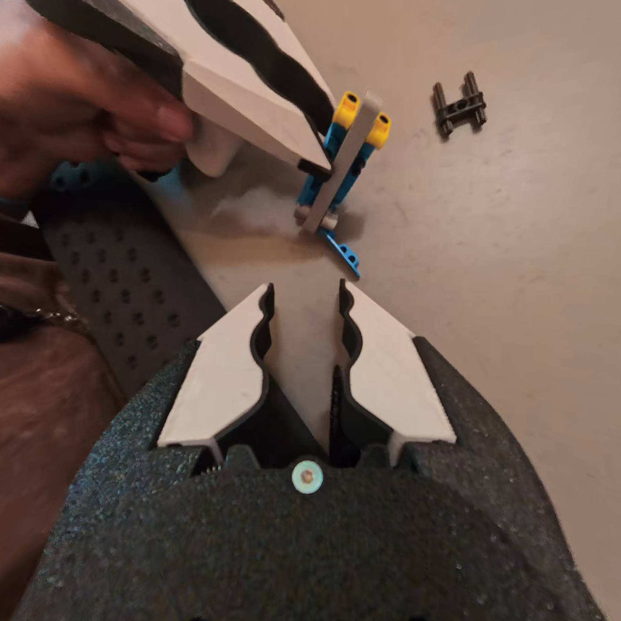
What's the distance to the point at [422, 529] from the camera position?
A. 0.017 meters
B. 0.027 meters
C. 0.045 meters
C
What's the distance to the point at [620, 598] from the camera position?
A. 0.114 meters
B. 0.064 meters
A
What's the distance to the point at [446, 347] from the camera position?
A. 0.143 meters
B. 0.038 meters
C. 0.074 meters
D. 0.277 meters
A
